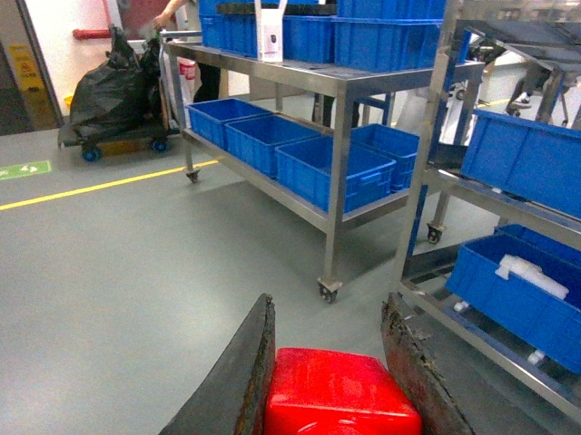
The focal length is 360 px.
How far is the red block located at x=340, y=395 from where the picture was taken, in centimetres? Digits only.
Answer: 7.8
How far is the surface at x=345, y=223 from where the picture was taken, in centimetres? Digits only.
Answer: 137.9
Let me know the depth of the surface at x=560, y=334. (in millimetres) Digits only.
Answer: 975
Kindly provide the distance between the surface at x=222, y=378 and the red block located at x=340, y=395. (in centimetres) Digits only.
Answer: 2.6
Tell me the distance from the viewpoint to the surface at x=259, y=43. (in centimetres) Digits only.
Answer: 153.7
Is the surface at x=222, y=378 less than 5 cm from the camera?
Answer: nope
